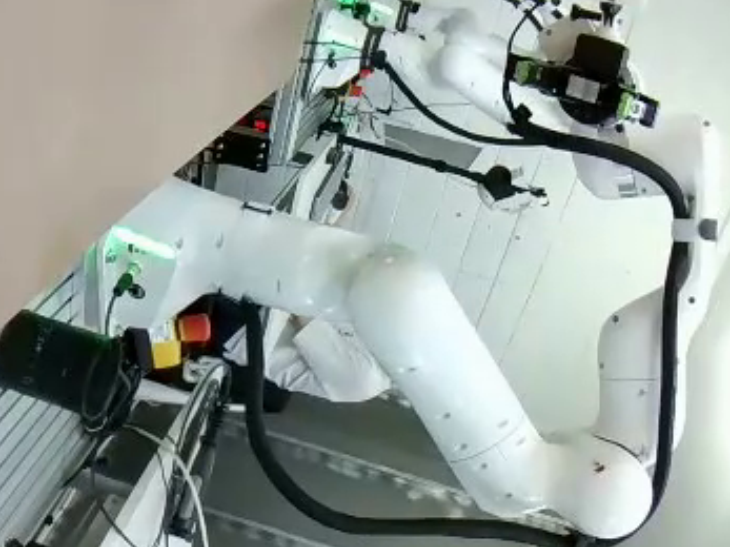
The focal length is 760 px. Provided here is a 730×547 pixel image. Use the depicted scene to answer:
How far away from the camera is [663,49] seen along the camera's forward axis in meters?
2.49

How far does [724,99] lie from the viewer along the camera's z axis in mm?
2538

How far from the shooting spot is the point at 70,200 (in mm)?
404

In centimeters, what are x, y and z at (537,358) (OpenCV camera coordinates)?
(70.6, 33.1, 302.8)

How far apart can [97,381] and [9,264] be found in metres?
0.35

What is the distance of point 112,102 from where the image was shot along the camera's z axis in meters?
0.43

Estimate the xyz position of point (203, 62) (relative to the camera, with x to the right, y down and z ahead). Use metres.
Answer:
(-0.128, -0.176, 0.599)

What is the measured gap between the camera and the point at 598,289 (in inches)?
112.48

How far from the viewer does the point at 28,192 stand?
0.35 m

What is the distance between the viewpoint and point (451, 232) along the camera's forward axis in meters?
2.83

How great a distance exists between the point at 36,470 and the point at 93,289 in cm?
21.4

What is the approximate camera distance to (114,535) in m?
0.96

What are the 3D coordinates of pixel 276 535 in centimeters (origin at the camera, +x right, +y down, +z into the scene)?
(-32.5, 97.9, 271.4)

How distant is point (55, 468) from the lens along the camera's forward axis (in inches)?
31.84
